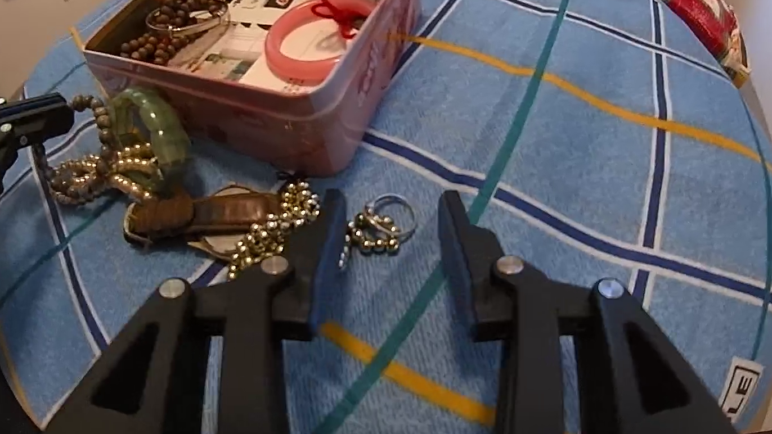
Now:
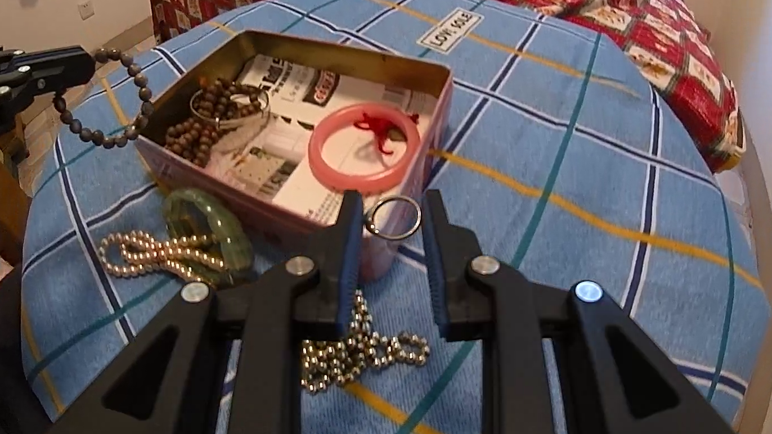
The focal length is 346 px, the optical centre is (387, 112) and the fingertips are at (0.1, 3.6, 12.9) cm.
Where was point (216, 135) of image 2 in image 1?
[173, 48]
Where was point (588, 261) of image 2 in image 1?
[599, 148]
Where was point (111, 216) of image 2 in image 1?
[67, 146]
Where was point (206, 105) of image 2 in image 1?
[162, 18]
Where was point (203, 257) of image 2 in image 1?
[142, 163]
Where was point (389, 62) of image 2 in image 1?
out of view
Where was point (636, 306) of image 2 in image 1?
[663, 203]
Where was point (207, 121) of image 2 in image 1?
[162, 32]
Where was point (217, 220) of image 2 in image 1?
[151, 112]
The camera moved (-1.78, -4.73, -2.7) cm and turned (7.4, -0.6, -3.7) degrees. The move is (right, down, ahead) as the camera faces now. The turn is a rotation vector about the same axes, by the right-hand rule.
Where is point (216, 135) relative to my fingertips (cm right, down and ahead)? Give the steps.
Match in image 1: (173, 48)
Lens distortion: too large to triangulate
Estimated depth ≈ 25.1 cm
Right of the camera ≈ -13.6 cm
Down from the camera ≈ 1.8 cm
From the fingertips = (right, down, depth) - fingertips = (-13.6, 1.8, 25.1) - (0.1, 3.6, 12.9) = (-13.7, -1.8, 12.2) cm
Between the fingers? no
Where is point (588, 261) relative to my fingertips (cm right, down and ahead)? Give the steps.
Match in image 1: (599, 148)
Lens distortion: too large to triangulate
Estimated depth ≈ 16.7 cm
Right of the camera ≈ 12.1 cm
Down from the camera ≈ 8.9 cm
From the fingertips = (right, down, depth) - fingertips = (12.1, 8.9, 16.7) - (0.1, 3.6, 12.9) = (12.0, 5.3, 3.8) cm
Between the fingers? no
